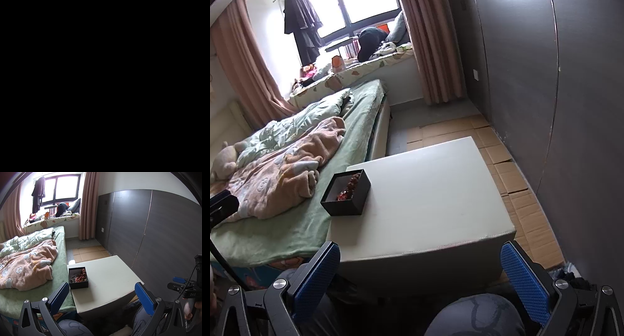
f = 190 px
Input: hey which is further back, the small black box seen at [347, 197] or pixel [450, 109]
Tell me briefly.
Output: I think pixel [450, 109].
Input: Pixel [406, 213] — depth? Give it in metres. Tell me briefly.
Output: It's about 0.440 m away.
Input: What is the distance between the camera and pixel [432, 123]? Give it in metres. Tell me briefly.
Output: About 1.680 m.
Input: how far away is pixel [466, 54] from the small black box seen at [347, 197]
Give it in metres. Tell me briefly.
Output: roughly 1.614 m
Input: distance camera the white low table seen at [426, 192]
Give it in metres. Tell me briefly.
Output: Its depth is about 0.478 m.
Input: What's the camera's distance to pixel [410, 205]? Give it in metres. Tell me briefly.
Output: I'd estimate 0.457 m.
